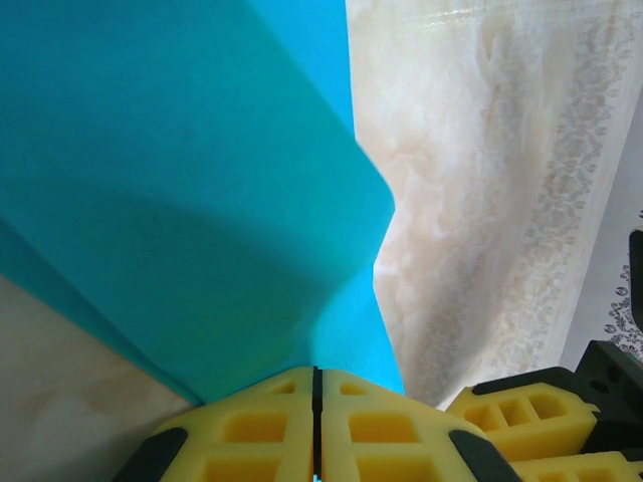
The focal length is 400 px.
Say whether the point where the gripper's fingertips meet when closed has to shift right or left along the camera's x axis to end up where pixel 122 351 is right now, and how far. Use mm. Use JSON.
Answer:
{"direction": "left", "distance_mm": 30}

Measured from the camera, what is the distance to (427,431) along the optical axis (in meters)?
0.064

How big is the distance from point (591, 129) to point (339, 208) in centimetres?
32.4

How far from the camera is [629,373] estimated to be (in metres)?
0.144

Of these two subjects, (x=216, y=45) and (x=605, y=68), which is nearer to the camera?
(x=216, y=45)

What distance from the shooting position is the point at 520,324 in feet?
0.928

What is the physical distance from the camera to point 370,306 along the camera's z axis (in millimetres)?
108

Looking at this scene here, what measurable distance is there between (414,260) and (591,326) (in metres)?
0.630

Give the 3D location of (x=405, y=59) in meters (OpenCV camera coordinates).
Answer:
(0.022, -0.046, 0.097)

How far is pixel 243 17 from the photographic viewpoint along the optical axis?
0.061 meters

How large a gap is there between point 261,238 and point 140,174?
2.6cm

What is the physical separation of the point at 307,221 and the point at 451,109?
70mm

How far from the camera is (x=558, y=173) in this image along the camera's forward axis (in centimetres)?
25.9

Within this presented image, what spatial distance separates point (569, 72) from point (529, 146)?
65 millimetres

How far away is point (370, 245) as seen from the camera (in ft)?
0.332

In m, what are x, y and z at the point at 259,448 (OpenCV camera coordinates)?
(-0.008, 0.031, 0.060)

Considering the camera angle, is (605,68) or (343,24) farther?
(605,68)

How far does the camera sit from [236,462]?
2.35 inches

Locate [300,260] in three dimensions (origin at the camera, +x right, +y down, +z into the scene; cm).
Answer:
(-0.3, 0.3, 8.3)

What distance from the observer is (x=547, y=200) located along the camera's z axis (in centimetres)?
25.2

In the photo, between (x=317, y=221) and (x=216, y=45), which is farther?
(x=317, y=221)

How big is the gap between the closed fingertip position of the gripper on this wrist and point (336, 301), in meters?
0.021

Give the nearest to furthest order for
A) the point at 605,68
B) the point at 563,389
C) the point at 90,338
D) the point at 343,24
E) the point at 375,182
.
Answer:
the point at 90,338
the point at 343,24
the point at 375,182
the point at 563,389
the point at 605,68

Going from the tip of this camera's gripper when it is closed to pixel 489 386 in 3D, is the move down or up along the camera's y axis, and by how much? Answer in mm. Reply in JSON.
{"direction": "down", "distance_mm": 21}

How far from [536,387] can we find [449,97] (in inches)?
4.33

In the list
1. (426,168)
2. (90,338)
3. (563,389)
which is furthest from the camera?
(563,389)

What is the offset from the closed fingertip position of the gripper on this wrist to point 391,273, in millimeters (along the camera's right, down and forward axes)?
(22, -26, 24)
